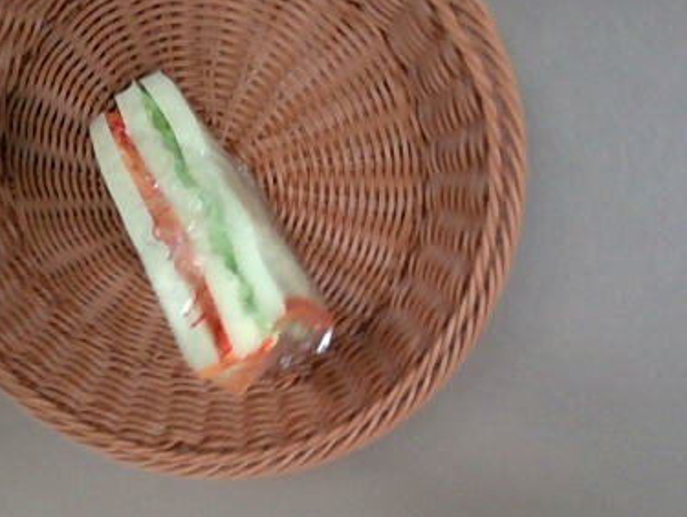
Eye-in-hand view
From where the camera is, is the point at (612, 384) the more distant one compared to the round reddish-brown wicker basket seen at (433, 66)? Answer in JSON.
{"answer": true}
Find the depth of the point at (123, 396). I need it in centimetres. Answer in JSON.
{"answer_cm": 37.4}
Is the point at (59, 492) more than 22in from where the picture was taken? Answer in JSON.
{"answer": false}
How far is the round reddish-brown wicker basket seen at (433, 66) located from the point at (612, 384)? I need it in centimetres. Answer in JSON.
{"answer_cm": 19.9}
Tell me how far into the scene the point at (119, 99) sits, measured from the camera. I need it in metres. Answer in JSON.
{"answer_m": 0.324}
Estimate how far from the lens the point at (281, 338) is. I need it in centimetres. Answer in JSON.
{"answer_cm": 26.5}
